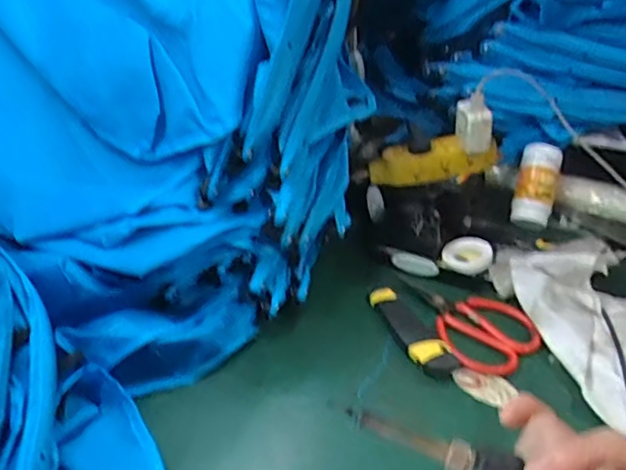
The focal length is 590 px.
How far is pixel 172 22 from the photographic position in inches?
23.44

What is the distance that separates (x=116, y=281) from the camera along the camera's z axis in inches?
24.56

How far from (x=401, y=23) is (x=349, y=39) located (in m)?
0.23

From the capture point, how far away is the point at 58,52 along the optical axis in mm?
633

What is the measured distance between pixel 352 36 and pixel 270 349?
40.3 centimetres

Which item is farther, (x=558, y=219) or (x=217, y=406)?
(x=558, y=219)

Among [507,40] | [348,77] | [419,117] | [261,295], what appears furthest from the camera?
[419,117]

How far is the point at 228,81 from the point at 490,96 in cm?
40.6

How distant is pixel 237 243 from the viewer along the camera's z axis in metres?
0.62

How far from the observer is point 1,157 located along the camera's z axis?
26.72 inches

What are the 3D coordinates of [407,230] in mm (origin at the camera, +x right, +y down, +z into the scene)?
(119, -5, 735)

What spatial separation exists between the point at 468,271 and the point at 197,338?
334 mm

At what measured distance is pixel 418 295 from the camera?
703 mm

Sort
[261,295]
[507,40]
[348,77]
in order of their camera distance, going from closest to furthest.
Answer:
[261,295], [348,77], [507,40]

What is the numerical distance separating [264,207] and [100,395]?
0.25 meters

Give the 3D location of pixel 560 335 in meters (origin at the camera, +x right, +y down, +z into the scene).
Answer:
(0.268, 0.109, 0.632)

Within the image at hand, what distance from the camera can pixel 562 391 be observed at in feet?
1.92

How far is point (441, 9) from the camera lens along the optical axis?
2.723 feet

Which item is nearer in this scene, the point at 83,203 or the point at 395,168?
the point at 83,203

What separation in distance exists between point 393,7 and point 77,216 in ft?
1.90

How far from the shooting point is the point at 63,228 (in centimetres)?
64.7

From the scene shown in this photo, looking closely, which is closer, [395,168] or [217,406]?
[217,406]

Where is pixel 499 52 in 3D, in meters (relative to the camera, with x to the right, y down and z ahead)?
(0.263, -0.256, 0.821)
